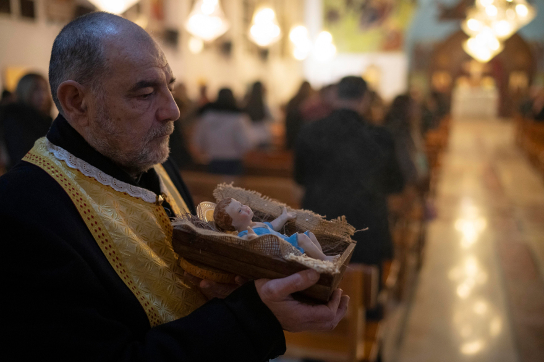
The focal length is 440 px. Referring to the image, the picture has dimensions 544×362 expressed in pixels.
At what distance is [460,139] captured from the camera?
15820mm

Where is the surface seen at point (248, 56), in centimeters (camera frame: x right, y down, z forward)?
(-79, -412, 1455)

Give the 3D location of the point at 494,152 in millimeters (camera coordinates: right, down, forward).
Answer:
(6557, -830, 12984)

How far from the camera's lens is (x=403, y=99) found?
4723 millimetres

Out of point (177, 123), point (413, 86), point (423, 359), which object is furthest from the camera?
point (413, 86)

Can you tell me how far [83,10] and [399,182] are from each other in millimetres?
5919

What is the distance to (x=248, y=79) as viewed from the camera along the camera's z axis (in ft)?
48.2

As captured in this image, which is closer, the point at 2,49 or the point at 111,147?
the point at 111,147

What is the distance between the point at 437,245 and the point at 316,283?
5.26 meters

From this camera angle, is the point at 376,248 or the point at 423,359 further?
the point at 423,359

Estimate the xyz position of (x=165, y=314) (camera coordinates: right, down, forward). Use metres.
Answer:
(-0.28, 0.35, 1.15)

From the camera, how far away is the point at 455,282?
15.4 ft

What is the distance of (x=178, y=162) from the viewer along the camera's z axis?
4.63 metres

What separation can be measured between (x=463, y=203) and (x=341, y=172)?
603cm

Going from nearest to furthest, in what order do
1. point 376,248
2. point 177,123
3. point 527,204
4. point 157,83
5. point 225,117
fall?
point 157,83, point 376,248, point 177,123, point 225,117, point 527,204

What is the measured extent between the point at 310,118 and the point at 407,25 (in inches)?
687

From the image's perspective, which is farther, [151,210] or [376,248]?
[376,248]

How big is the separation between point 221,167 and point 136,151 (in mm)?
3939

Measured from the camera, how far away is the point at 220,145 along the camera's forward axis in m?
5.00

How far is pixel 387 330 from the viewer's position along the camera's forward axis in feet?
12.5

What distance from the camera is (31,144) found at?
132 inches

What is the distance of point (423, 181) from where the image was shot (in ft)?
15.4

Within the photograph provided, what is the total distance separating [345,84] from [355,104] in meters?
0.13
